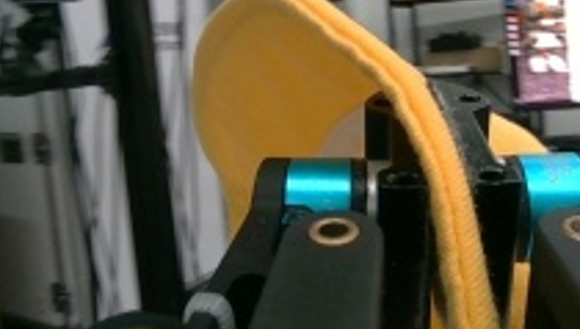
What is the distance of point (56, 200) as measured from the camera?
2.06 metres

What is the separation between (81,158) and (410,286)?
1.26 meters

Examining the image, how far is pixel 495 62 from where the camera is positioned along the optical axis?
303.2 cm

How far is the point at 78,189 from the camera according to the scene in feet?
4.21

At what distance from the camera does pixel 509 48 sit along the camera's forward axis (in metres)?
1.67

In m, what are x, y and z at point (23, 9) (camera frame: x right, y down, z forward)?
(-0.493, -0.291, 1.159)

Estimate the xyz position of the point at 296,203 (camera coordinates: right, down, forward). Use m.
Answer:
(0.001, 0.005, 0.088)

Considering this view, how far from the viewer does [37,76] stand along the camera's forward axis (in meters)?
1.22

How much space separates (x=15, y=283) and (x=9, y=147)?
1.594 ft

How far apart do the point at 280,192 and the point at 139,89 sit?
1.33m

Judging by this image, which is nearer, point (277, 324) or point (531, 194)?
point (277, 324)

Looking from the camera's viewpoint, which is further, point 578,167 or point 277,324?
point 578,167

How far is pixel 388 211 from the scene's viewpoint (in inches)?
3.37

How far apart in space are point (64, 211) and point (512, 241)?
2105 millimetres

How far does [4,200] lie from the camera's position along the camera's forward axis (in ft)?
7.18

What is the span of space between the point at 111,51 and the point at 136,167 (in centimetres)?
27.6

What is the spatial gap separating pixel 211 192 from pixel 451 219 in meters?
2.60

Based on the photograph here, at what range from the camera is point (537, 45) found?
1.64 metres

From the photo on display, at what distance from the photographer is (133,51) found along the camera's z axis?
134.6 cm

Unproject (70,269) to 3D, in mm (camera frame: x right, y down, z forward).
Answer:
(-709, 338, 2093)
